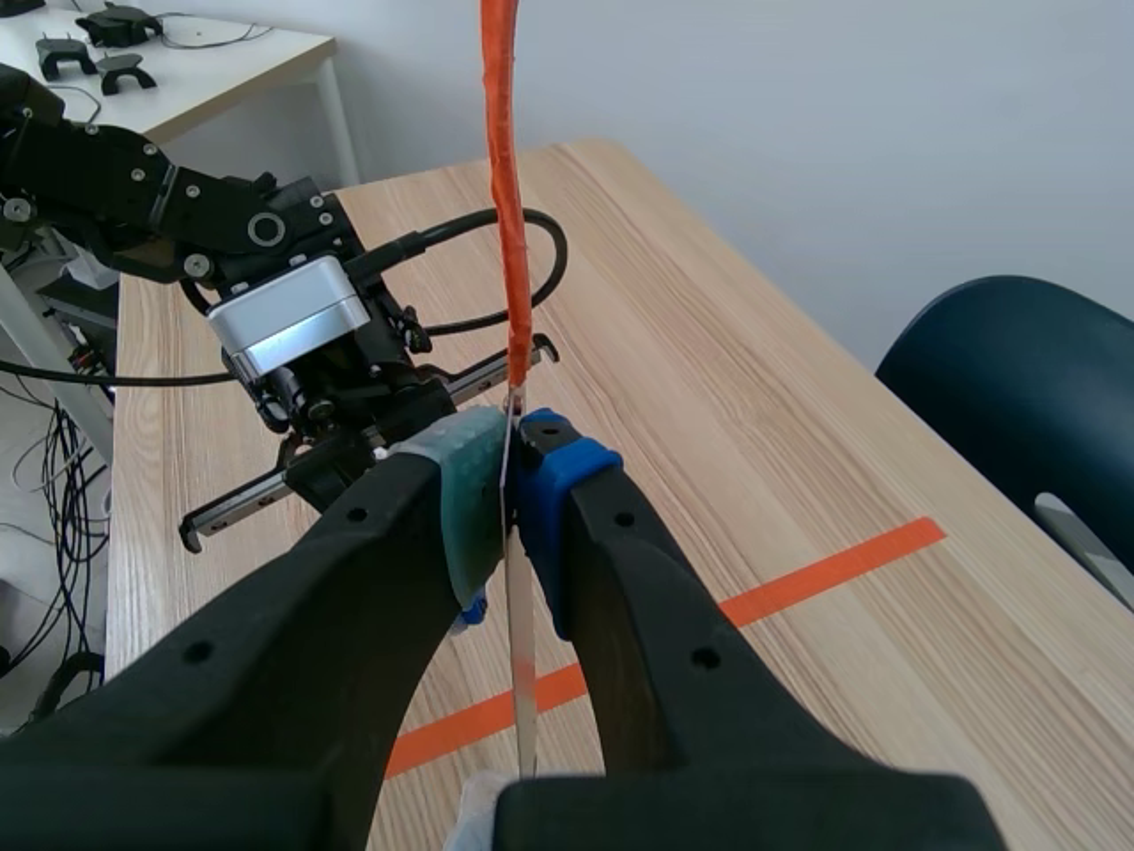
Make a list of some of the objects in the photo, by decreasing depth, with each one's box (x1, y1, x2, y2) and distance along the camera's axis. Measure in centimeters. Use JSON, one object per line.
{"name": "black plastic part", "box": [35, 37, 97, 82], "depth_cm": 105.2}
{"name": "white table", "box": [0, 9, 360, 463], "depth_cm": 105.0}
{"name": "black plastic part", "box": [97, 53, 158, 96], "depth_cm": 102.6}
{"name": "black plastic part", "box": [877, 277, 1134, 566], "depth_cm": 54.5}
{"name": "orange tape strip", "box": [386, 518, 944, 778], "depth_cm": 39.2}

